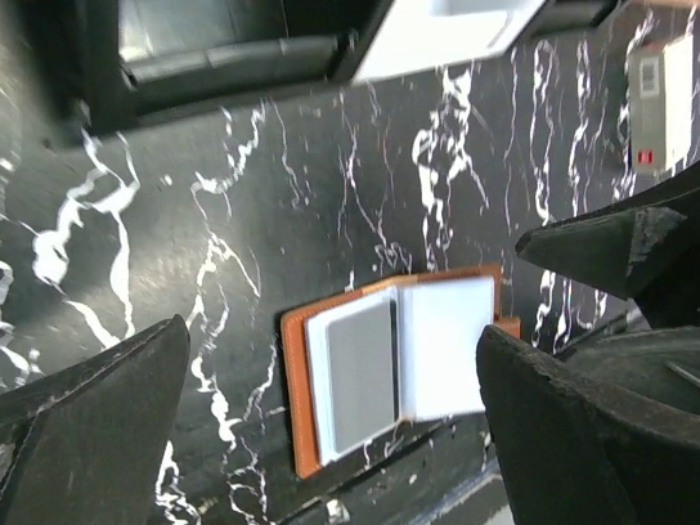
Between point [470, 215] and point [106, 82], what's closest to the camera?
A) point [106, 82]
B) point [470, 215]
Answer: A
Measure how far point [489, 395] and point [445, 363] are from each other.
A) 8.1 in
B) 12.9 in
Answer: A
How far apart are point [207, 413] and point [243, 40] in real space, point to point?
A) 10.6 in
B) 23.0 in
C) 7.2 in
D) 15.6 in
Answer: C
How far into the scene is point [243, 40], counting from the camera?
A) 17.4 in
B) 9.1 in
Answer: B
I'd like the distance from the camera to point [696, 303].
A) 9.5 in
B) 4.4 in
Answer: A
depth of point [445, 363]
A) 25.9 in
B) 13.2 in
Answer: B
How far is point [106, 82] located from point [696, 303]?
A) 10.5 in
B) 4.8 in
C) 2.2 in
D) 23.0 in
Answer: A
